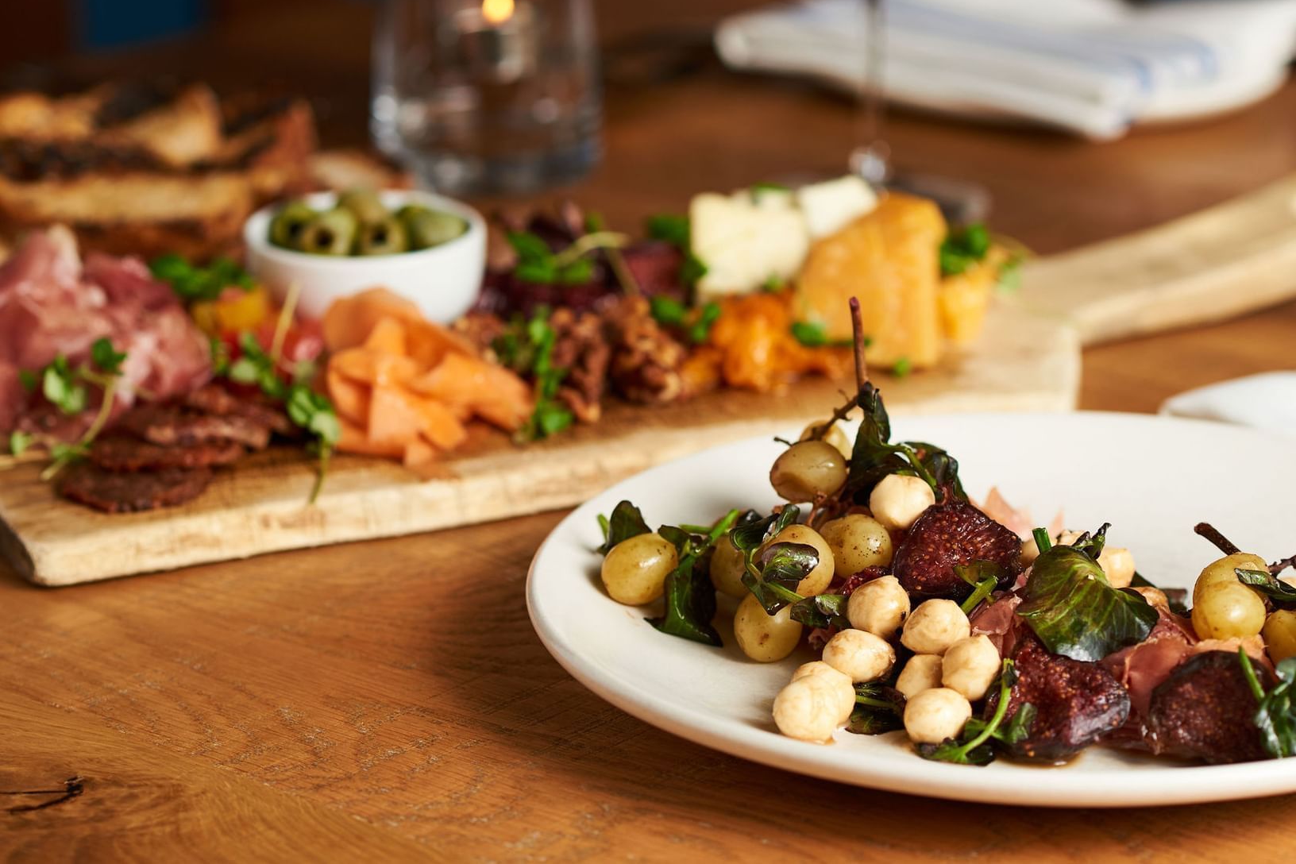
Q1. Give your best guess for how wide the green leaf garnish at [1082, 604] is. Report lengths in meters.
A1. Just about 0.03 meters.

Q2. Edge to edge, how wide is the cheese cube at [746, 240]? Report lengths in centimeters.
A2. 4 centimeters, roughly.

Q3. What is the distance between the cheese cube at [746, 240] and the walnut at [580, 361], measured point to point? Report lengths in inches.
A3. It comes to 3 inches.

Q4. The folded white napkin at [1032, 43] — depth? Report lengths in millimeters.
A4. Somewhere near 1272 millimeters.

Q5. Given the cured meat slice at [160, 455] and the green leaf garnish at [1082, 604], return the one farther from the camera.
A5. The cured meat slice is the more distant one.

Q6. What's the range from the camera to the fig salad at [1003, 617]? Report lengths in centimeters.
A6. It's about 69 centimeters away.

